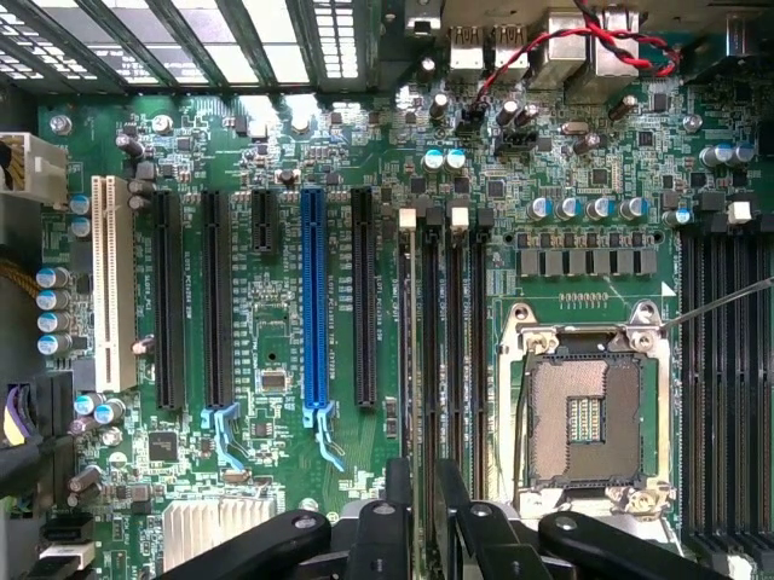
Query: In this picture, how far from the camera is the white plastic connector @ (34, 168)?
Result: 178 millimeters
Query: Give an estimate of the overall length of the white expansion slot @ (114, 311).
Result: 84 millimeters
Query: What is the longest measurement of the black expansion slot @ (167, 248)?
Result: 88 millimeters
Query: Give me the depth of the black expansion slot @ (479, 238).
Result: 192 millimeters
